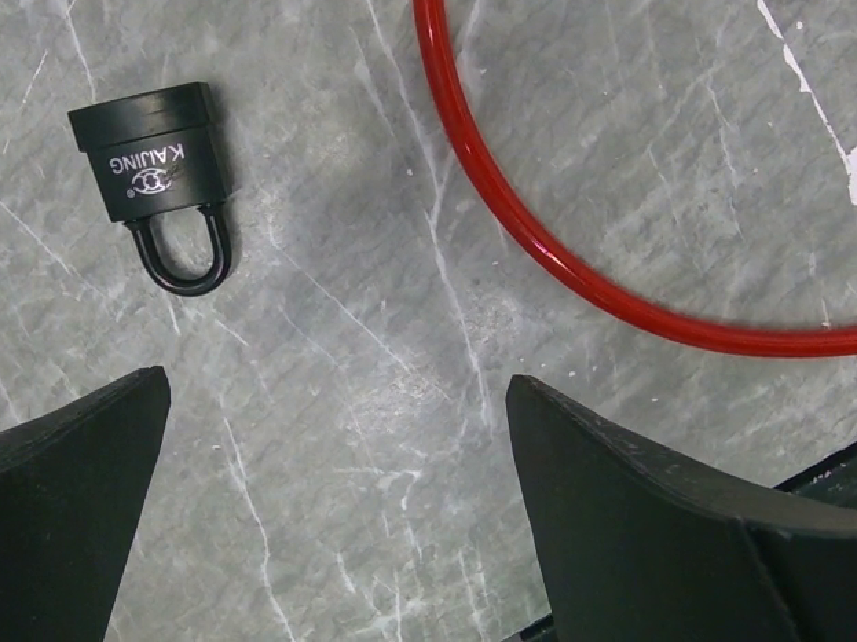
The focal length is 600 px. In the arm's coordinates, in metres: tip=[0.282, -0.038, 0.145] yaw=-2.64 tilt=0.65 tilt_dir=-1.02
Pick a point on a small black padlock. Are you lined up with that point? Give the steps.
Small black padlock: pixel (145, 134)
Spot straight below the gripper: (359, 283)
Offset right in the picture ≈ -0.085 m
Offset up in the picture ≈ 0.066 m
Picture right, in the arm's axes = (cos(yaw), sin(yaw)) = (cos(-2.64), sin(-2.64)) = (-0.877, -0.481)
Picture up, in the arm's axes = (-sin(yaw), cos(yaw)) = (0.481, -0.877)
Move = offset right × picture right + offset up × picture up = -0.085 × (-0.877, -0.481) + 0.066 × (0.481, -0.877) = (0.106, -0.017) m
Target = tip + move = (0.282, -0.038) + (0.106, -0.017) = (0.388, -0.055) m
Distance to move = √(0.106² + (-0.017)²) = 0.107 m
Lined up (within 0.02 m)? 0.107 ≥ 0.02, so no
